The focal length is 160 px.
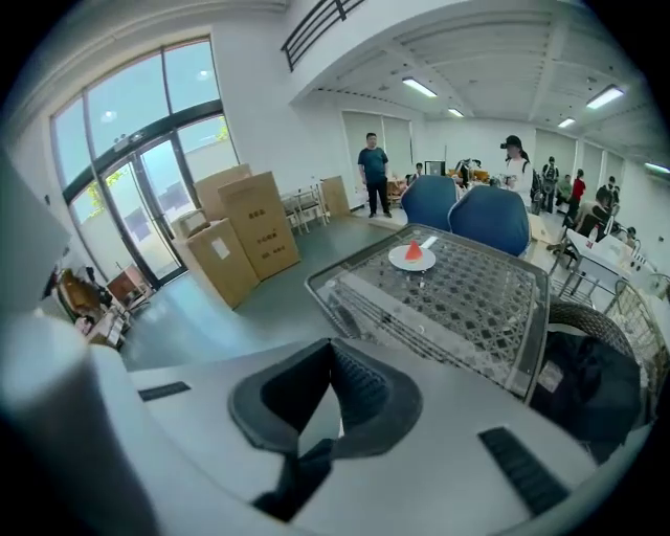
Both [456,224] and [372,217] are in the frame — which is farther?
[372,217]

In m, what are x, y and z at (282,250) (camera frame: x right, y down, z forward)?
(-0.608, -0.156, 1.768)

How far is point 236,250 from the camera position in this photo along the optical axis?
1.407 m

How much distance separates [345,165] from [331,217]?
1.351 metres

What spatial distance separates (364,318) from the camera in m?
0.357

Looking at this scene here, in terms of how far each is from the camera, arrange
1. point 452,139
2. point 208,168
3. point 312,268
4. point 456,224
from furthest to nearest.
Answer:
point 452,139 > point 208,168 > point 312,268 > point 456,224

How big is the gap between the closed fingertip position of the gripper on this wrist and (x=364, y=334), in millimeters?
247

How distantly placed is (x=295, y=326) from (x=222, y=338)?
2.319 feet

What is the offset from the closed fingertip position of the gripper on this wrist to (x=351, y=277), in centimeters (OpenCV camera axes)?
(5.9, -0.9, 39.3)

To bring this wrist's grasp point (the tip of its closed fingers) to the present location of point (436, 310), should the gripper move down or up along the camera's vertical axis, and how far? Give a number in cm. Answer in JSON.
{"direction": "down", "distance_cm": 5.8}

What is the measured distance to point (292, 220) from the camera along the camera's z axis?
286.5 centimetres

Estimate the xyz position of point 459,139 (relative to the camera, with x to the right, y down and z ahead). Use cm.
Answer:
(406.9, -408.4, 355.3)

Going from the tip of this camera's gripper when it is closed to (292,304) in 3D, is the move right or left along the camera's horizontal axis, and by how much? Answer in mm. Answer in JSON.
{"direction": "left", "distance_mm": 376}

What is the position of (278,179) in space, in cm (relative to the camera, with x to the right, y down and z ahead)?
(-106.7, -162.0, 272.3)

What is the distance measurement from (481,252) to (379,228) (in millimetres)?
2122

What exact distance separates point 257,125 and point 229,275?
8.897 ft

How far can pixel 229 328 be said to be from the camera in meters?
1.236

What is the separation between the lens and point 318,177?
314.0cm

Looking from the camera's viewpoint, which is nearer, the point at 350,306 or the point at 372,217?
the point at 350,306

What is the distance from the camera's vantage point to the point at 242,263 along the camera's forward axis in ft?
4.884

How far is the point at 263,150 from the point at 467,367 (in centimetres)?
347.3

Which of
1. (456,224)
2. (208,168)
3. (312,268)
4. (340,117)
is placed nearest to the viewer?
(456,224)

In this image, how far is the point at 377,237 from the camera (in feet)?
7.413

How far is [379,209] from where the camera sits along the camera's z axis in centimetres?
365.1

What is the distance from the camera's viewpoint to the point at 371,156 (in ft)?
8.740

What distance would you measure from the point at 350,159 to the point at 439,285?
396.3 centimetres

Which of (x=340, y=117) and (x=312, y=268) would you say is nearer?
(x=312, y=268)
